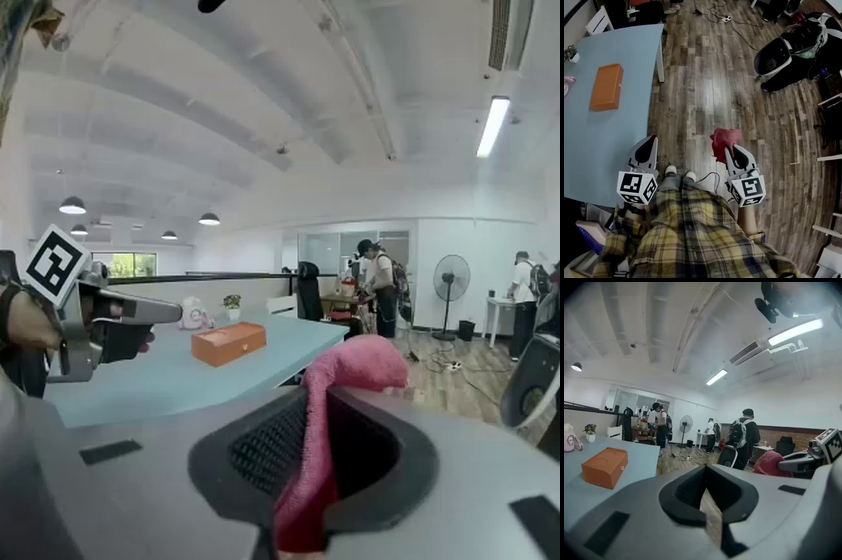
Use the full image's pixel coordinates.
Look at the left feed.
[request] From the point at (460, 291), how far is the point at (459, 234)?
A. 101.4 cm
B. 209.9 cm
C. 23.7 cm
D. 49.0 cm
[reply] A
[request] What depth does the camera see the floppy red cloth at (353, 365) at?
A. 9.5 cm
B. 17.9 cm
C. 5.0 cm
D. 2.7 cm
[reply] A
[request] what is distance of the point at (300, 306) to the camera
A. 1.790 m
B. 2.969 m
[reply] A
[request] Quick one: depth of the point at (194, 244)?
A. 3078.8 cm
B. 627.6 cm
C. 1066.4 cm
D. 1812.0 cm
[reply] B
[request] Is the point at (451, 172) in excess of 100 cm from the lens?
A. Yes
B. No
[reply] A
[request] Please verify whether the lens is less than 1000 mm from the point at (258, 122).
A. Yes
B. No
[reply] B
